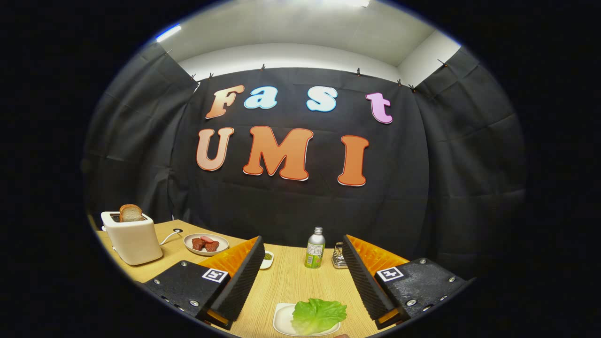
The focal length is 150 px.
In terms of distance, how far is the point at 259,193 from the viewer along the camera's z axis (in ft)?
2.71

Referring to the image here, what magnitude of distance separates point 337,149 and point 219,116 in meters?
0.87

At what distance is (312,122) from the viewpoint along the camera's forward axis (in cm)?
84.3

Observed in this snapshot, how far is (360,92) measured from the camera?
2.776 feet

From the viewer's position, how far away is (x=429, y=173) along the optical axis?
2.425ft

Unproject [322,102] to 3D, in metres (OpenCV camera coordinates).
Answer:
(0.112, -0.522, 0.857)

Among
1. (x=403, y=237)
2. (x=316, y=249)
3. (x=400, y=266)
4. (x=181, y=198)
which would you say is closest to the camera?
(x=400, y=266)

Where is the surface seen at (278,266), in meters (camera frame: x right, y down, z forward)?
(-0.099, 0.389, 0.471)

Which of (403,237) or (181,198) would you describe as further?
(181,198)

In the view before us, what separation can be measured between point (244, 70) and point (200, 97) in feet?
1.57

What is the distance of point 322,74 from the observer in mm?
889

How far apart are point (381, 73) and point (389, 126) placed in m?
0.69

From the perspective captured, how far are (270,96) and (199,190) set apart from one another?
0.87 meters

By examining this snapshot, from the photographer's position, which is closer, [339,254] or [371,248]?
[371,248]

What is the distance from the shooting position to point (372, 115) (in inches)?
32.32

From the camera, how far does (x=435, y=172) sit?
689 mm

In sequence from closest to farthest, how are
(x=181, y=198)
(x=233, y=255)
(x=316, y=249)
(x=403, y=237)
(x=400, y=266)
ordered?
1. (x=400, y=266)
2. (x=233, y=255)
3. (x=316, y=249)
4. (x=403, y=237)
5. (x=181, y=198)

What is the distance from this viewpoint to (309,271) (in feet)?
1.47

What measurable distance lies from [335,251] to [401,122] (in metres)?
0.93

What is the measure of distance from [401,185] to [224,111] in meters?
1.29

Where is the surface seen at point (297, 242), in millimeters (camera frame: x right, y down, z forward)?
(-39, 428, 779)

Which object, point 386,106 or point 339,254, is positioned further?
point 386,106

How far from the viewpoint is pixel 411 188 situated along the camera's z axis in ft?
2.46
